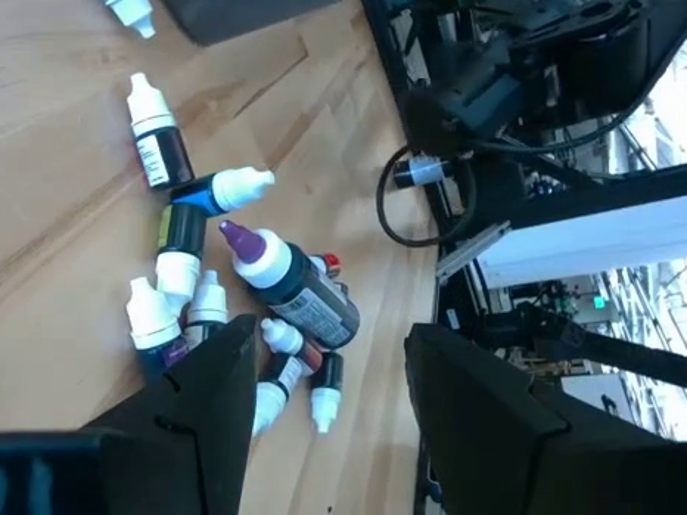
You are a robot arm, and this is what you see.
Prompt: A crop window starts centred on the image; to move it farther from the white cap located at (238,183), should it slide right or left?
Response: Right.

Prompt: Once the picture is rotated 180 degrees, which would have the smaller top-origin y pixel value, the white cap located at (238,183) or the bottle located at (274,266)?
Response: The bottle.

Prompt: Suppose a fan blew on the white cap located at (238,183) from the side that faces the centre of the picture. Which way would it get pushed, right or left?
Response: Left.

